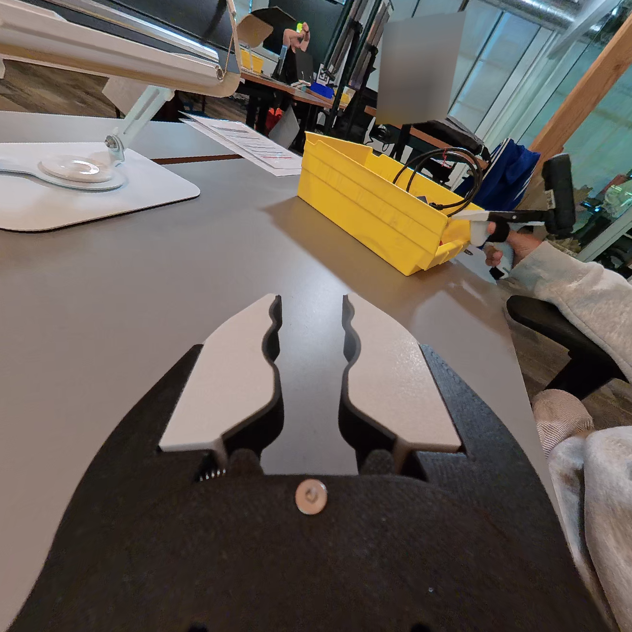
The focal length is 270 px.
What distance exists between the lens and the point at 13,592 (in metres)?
0.100

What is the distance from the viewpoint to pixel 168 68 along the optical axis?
9.28 inches

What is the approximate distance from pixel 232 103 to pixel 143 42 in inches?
226.18

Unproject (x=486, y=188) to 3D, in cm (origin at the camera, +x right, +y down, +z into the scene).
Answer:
(104.8, -78.3, 162.8)

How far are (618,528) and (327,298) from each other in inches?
12.07

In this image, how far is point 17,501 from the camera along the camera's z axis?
0.116 metres

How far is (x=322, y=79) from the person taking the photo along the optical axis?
4.247m

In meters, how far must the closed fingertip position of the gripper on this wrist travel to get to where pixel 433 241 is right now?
0.288

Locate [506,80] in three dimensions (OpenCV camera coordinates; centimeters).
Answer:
(348.9, -431.4, 485.1)

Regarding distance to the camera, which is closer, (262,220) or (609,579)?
(609,579)

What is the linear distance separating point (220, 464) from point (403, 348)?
0.213ft

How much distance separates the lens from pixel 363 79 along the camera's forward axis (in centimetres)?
129.6

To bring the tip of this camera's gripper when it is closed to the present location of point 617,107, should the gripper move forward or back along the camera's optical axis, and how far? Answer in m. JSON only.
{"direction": "forward", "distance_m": 3.857}

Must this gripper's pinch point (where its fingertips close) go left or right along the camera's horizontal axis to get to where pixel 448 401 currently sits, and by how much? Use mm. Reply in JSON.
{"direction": "right", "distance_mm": 38}

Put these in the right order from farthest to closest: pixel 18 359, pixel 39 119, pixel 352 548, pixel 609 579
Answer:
pixel 39 119, pixel 609 579, pixel 18 359, pixel 352 548

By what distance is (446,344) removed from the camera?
316 millimetres

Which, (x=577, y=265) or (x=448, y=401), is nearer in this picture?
(x=448, y=401)

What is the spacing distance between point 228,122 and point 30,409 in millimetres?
838

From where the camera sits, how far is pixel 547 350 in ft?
6.896

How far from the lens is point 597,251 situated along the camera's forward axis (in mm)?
3095

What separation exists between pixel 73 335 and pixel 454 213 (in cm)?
52.9

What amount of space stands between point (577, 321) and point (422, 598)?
1.698ft

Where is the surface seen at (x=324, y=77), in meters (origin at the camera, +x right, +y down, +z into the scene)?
(0.135, -3.847, 4.271)

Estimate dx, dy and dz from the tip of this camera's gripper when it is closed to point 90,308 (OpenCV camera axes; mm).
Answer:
(-164, 4, 50)

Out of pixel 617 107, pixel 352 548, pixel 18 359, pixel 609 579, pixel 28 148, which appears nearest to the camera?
pixel 352 548

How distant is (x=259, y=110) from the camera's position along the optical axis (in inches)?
119.23

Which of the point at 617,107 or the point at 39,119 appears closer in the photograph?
the point at 39,119
